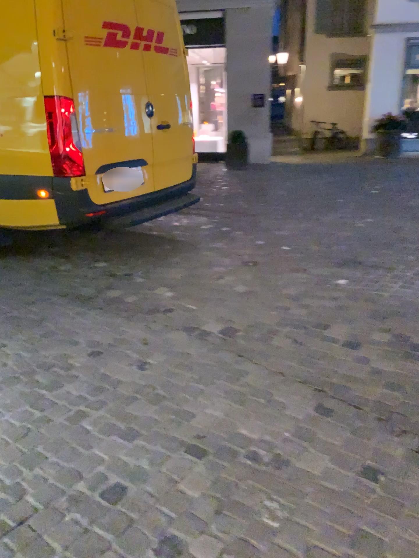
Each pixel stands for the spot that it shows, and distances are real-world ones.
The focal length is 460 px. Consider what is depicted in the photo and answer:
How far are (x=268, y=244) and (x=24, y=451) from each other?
3.13 meters

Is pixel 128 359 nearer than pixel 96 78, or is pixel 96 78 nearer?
pixel 128 359

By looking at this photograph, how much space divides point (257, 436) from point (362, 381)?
0.69 metres

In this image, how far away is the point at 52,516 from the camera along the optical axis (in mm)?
1555

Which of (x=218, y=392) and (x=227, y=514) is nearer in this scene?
(x=227, y=514)

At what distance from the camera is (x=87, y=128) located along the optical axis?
11.2 ft

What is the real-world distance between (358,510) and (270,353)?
111 centimetres

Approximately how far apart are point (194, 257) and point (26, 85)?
6.25ft

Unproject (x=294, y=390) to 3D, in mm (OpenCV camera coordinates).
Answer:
(423, 577, 2279)

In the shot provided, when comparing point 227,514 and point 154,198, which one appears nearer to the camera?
point 227,514

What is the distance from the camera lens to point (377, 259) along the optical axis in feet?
13.3

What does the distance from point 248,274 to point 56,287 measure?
1.52 m

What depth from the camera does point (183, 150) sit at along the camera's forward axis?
4137 millimetres

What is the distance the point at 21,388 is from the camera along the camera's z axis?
230cm

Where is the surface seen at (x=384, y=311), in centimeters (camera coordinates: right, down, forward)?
(115, 26, 304)

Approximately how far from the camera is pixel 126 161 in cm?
375

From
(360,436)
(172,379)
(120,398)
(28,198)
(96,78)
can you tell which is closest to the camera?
(360,436)

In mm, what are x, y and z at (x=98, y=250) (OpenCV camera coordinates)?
(-1069, -215, 4492)

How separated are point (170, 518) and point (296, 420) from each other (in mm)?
744

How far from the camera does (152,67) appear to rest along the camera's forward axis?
3697mm

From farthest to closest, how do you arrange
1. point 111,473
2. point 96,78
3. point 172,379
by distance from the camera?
point 96,78
point 172,379
point 111,473

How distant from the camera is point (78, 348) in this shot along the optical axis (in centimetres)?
269

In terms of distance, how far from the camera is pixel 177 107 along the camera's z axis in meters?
4.02
